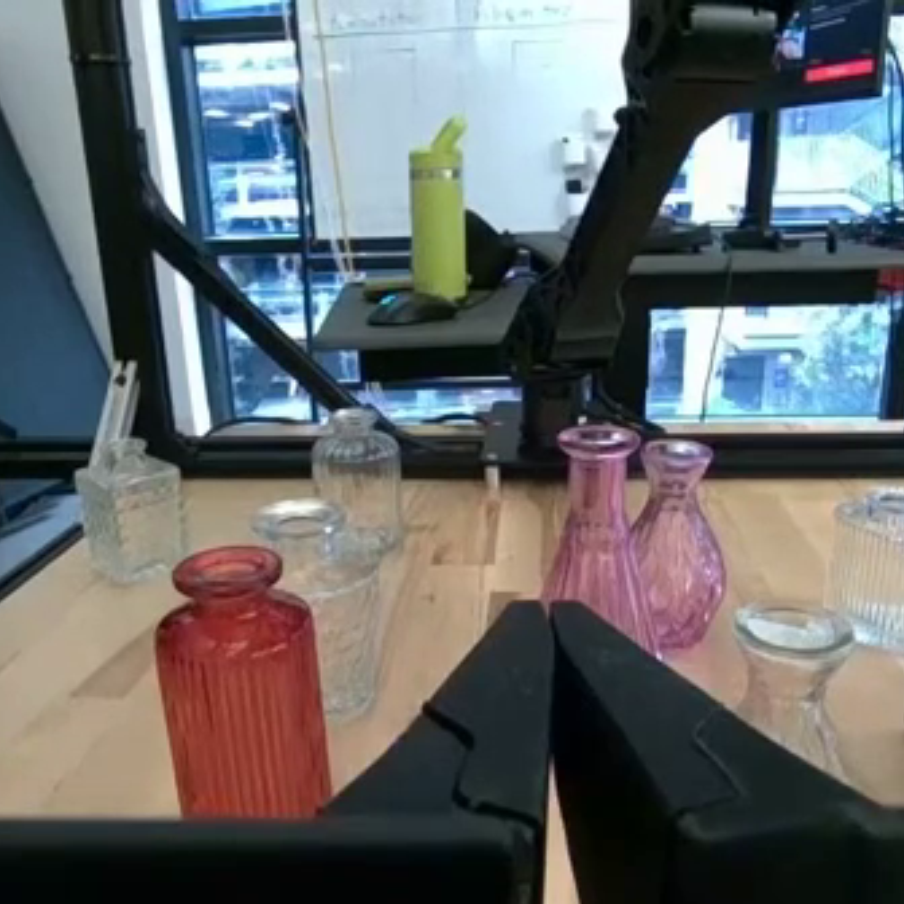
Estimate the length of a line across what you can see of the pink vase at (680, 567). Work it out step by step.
Physical span ≈ 11.3 cm
Edges: (666, 442), (689, 646)
Apparent span = √((689 - 666)² + (646 - 442)²) = 205 px
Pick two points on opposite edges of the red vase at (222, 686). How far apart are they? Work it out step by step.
Physical span ≈ 4.8 cm
Edges: (163, 694), (315, 676)
Apparent span = √((315 - 163)² + (694 - 676)²) = 153 px
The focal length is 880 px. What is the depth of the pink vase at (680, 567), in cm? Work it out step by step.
Distance = focal length × physical span / apparent span = 880 × 11.3 / 205 = 48.5 cm
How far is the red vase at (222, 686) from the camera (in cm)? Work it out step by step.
Distance = focal length × physical span / apparent span = 880 × 4.8 / 153 = 27.6 cm
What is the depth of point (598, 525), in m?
0.377
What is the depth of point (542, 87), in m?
2.983
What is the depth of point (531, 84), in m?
2.986
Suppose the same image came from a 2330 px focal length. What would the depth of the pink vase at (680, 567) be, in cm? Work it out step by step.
Distance = focal length × physical span / apparent span = 2330 × 11.3 / 205 = 128.4 cm
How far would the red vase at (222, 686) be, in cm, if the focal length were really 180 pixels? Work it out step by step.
Distance = focal length × physical span / apparent span = 180 × 4.8 / 153 = 5.6 cm
